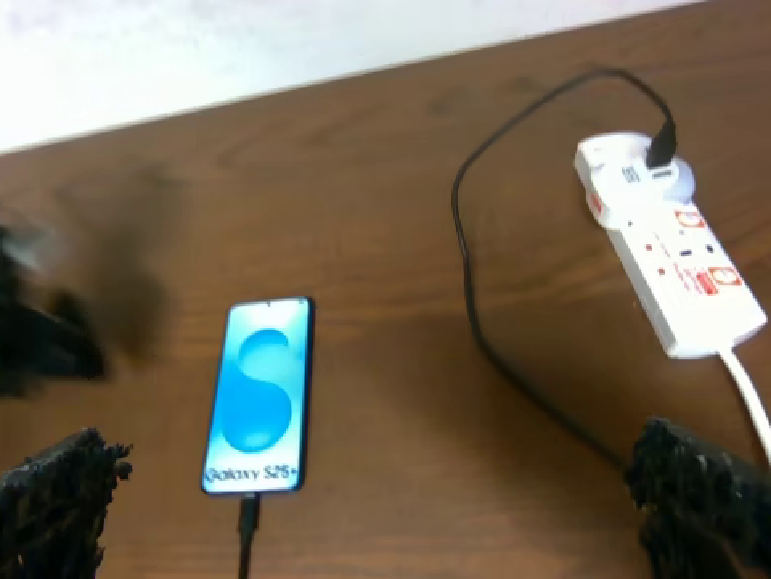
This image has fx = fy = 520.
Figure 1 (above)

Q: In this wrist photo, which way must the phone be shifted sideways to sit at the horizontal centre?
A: right
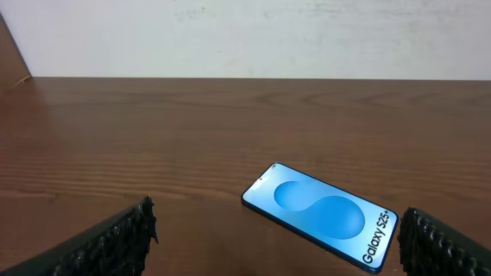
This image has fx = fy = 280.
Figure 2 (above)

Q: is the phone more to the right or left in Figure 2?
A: right
